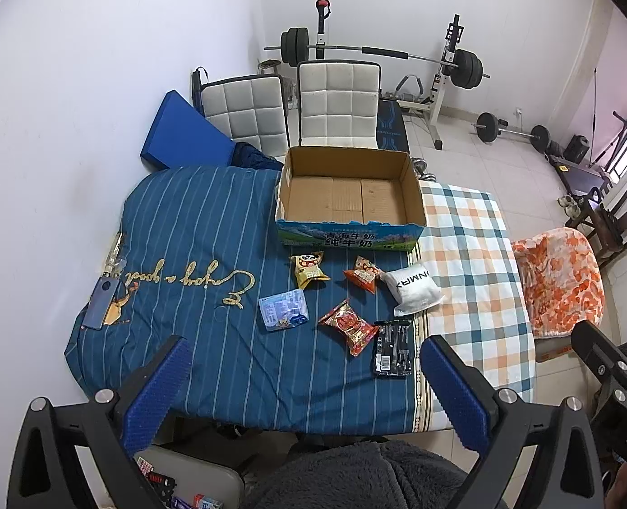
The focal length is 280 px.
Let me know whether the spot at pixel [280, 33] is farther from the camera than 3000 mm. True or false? False.
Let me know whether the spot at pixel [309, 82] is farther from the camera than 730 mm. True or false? True.
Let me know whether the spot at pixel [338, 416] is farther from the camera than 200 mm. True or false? True.
